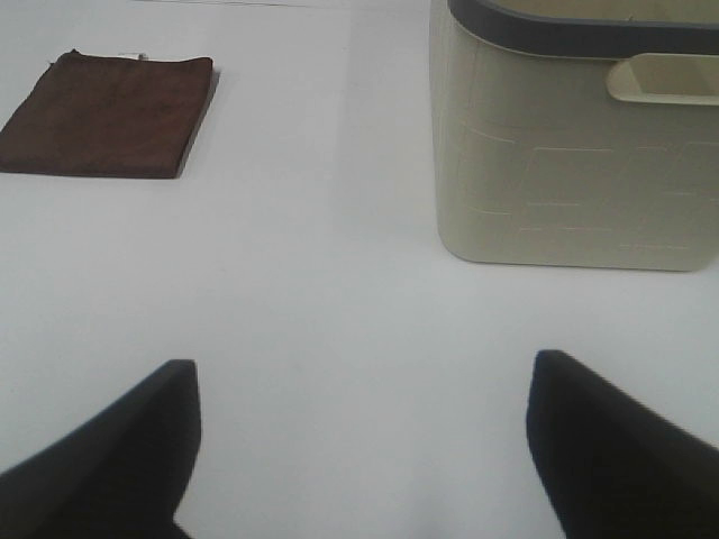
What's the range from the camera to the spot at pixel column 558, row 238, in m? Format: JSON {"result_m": 0.411}
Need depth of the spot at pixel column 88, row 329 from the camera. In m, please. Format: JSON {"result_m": 0.402}
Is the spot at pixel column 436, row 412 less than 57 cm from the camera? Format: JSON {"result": true}
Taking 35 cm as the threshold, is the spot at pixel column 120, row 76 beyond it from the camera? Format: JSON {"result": true}
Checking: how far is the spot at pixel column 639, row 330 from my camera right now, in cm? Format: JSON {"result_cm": 41.3}
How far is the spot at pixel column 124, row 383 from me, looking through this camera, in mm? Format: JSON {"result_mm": 378}
